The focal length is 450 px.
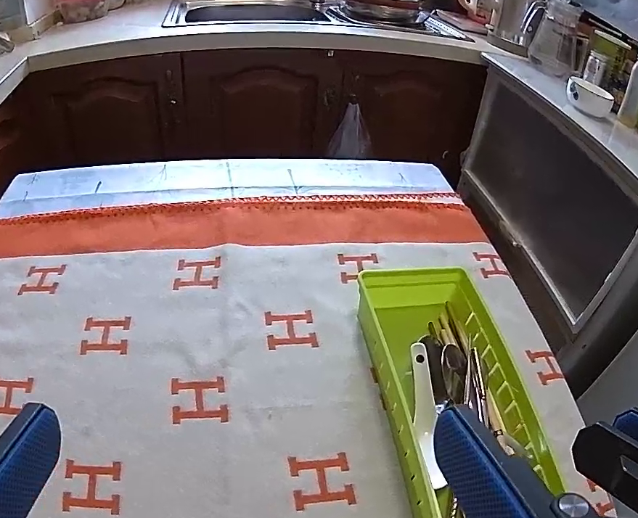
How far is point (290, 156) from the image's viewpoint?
1.097m

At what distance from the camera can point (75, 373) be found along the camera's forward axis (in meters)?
0.342

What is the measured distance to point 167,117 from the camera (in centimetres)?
94.3

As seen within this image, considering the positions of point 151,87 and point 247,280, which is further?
point 151,87

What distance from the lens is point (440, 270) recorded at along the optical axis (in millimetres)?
436

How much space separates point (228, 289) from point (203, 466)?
7.44 inches

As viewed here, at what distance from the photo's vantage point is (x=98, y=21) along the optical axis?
3.180 feet

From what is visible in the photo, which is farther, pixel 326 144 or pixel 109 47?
pixel 326 144

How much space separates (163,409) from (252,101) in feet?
2.655

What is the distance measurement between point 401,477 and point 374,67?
0.914 metres

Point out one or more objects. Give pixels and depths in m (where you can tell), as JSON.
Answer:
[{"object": "table", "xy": [228, 172], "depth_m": 0.615}, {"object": "lime green utensil tray", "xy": [370, 298], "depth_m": 0.393}, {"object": "sink counter", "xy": [258, 14]}, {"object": "grey cabinet", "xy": [571, 225], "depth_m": 0.788}]

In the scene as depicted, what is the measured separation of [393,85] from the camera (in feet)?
3.368

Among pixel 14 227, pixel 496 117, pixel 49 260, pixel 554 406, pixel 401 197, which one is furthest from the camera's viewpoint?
pixel 496 117

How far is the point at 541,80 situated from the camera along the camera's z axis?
2.897 feet

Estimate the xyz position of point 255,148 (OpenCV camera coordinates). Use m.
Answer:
(-0.150, -0.270, 1.057)

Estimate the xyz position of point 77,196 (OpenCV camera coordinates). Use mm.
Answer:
(-325, -89, 541)

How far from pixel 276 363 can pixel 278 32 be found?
0.763 m

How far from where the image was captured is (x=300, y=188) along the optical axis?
60.0cm
